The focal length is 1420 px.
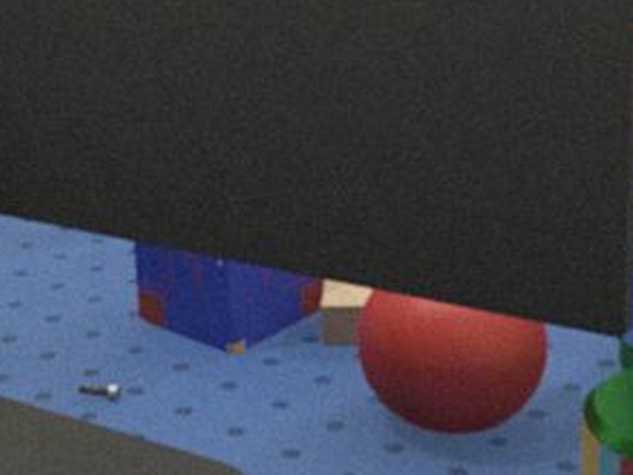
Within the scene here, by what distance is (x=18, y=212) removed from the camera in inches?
18.45

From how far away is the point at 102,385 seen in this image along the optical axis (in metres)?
0.663

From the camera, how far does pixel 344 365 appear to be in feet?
2.231

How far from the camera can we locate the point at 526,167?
375 millimetres

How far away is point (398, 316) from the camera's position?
59.1cm

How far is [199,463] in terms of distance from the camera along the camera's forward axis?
57.9cm
